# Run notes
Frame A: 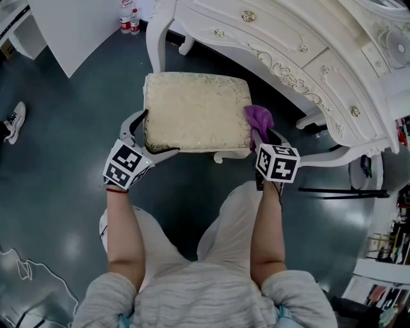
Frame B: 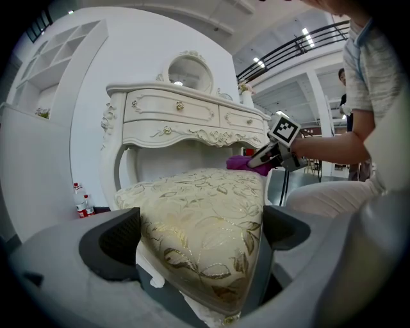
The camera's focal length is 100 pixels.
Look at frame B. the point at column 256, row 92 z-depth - 247.9cm
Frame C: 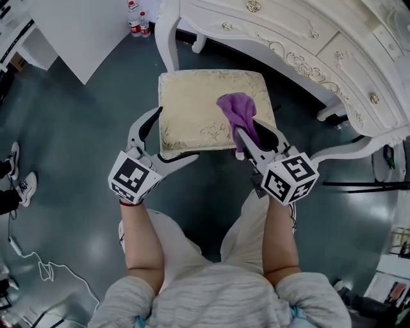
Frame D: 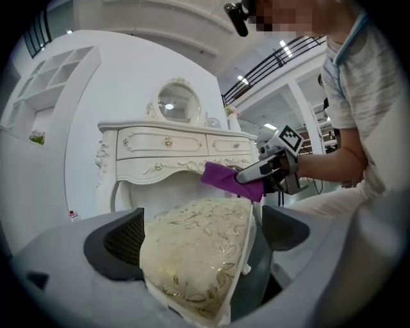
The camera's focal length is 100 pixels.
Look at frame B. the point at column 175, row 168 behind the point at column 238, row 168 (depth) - 47.4cm
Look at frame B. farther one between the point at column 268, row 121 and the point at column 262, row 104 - the point at column 262, row 104
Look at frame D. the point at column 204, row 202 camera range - 32.4cm
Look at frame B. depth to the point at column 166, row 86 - 29.1cm
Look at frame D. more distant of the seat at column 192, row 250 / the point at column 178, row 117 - the point at column 178, row 117
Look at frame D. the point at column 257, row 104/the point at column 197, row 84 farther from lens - the point at column 257, row 104
